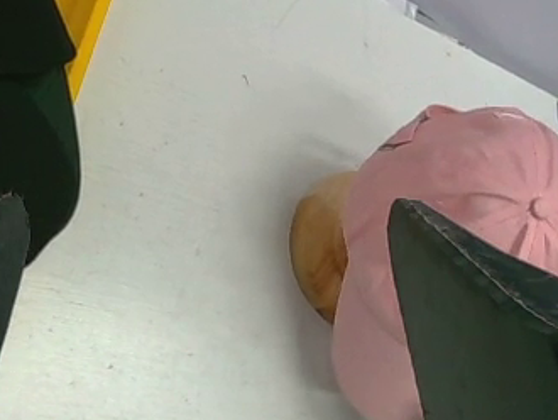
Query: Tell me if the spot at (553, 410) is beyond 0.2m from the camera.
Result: No.
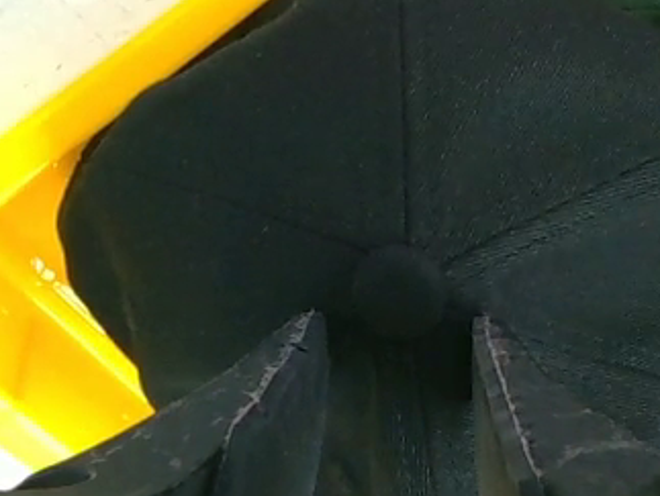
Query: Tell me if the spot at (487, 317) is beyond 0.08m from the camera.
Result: Yes.
